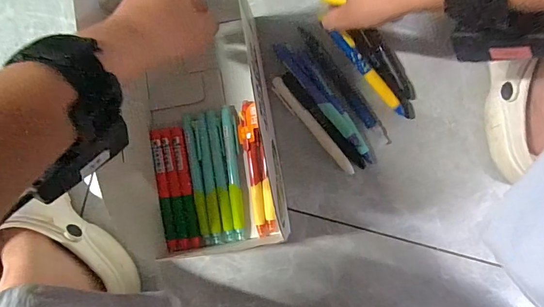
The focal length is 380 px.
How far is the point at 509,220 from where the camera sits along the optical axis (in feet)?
0.60

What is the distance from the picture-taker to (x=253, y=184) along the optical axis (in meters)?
0.41

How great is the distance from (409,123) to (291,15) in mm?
173

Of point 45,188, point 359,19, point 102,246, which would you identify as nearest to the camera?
point 45,188

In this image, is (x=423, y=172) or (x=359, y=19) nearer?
(x=359, y=19)

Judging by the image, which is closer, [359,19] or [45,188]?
[45,188]

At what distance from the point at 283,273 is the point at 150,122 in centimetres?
21.6

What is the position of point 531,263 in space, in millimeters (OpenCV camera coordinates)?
(120, 50, 176)

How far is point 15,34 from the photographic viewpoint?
1.498ft

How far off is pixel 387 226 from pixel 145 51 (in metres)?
0.29

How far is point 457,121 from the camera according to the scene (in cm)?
39.9

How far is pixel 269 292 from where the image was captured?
404mm

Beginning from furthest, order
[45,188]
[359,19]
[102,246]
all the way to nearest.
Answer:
[102,246] > [359,19] > [45,188]

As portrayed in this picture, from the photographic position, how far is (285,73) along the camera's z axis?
1.348ft

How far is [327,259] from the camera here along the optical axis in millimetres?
402

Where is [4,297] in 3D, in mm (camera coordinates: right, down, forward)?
(-150, 81, 214)

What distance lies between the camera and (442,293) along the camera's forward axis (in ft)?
1.26

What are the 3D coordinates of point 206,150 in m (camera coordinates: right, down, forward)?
(-0.070, -0.003, 0.409)

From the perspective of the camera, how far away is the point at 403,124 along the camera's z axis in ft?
1.32

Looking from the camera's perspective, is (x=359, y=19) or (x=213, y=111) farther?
(x=213, y=111)

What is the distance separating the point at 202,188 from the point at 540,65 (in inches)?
13.06

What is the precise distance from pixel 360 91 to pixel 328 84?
35 mm

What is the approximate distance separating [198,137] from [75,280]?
18.0cm
